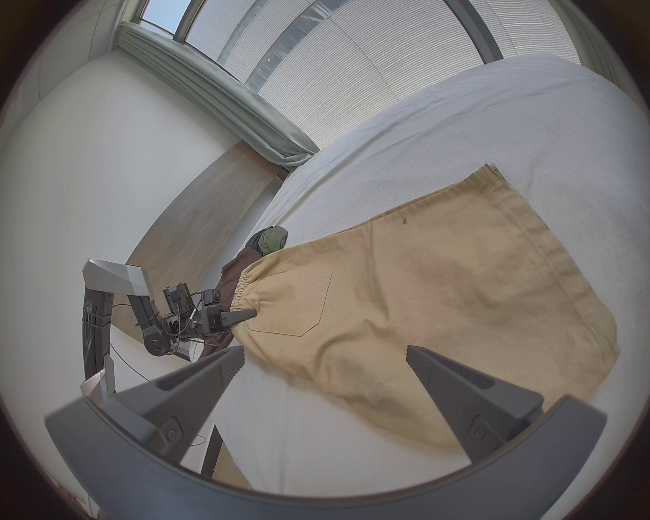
The camera's distance to the surface at [366, 295] comes out to 8.1in.
The vector from the surface at [261, 307] to the surface at [404, 122] has a length of 26.5in.
The camera is separated from the surface at [261, 307] by 11.9in.
Of the surface at [262, 175] and the surface at [404, 122], the one farther from the camera is the surface at [262, 175].
The front-to-back separation from the surface at [378, 368] back to the surface at [296, 407] is 1.7in.
